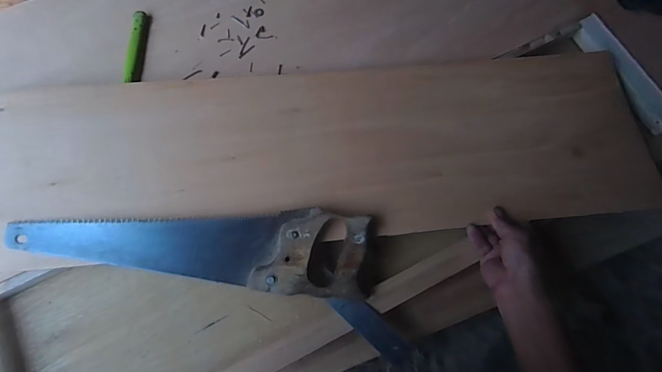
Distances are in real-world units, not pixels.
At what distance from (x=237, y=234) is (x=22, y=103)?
39.8 centimetres

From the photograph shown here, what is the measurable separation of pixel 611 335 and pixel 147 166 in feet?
2.526

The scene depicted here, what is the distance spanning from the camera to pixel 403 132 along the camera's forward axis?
597 millimetres

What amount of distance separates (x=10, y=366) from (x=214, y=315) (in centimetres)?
29.1

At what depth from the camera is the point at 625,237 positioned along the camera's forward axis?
60.1 centimetres

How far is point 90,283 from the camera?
1.820ft

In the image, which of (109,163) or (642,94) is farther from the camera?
(642,94)

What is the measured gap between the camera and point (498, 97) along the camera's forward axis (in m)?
0.610

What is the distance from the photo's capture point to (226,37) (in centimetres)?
64.1

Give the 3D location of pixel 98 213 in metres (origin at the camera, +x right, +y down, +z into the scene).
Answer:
(-0.351, 0.041, 0.550)

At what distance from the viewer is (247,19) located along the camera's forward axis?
652 millimetres

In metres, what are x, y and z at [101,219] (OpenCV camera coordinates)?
(-0.341, 0.049, 0.541)

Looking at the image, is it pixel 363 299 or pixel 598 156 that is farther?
pixel 598 156

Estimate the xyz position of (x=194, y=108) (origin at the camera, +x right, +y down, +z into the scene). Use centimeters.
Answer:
(-21.7, -12.3, 57.6)

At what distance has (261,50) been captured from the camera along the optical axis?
64.1 cm

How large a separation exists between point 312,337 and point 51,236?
0.402m

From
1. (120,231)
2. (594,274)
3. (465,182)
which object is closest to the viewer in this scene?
(120,231)

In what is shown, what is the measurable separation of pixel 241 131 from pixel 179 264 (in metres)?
0.218

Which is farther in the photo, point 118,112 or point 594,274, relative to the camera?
point 594,274

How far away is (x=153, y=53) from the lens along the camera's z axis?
621mm

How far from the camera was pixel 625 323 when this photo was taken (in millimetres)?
646

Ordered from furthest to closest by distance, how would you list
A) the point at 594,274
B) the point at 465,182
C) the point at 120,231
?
the point at 594,274 > the point at 465,182 > the point at 120,231

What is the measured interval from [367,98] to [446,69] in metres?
0.131
